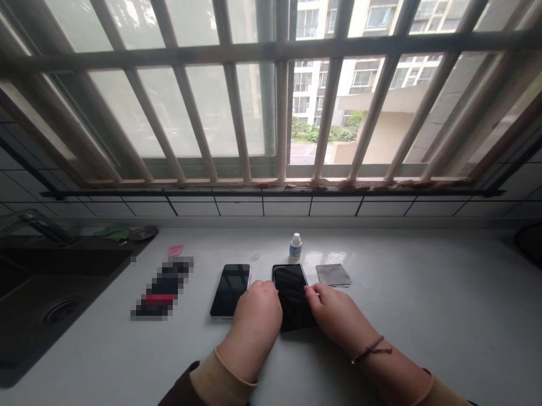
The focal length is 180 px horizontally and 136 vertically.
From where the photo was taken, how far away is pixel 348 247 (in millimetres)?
527

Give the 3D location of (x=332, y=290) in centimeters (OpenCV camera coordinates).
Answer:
(11.8, 22.5, 34.8)

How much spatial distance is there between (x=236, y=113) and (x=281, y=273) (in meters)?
0.514

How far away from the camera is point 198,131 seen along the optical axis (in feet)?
1.454

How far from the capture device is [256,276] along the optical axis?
45.3 centimetres

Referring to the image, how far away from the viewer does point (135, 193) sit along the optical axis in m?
0.574

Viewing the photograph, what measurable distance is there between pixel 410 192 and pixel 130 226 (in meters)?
0.922

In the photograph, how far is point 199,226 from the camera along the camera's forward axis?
2.030ft

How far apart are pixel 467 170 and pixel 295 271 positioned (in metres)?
0.591

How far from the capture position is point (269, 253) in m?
0.519

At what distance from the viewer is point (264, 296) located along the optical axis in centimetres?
31.8

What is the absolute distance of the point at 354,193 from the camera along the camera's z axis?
0.535 m

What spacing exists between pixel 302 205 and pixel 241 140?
311 mm

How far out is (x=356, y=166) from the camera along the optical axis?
0.494m

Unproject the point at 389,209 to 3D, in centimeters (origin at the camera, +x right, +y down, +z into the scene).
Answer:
(37.8, 2.9, 58.1)

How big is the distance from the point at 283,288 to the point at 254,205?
0.318 meters

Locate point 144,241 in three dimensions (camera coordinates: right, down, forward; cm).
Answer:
(-41.5, 16.6, 58.9)
